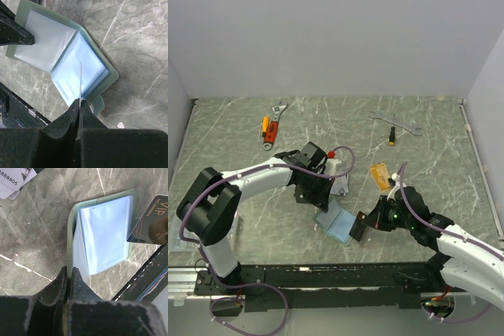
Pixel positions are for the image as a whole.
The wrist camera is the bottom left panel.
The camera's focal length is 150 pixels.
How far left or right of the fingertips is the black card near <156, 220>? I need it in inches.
Looks like 3.7 in to the right.
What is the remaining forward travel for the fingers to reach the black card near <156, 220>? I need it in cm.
It's 5.3 cm.
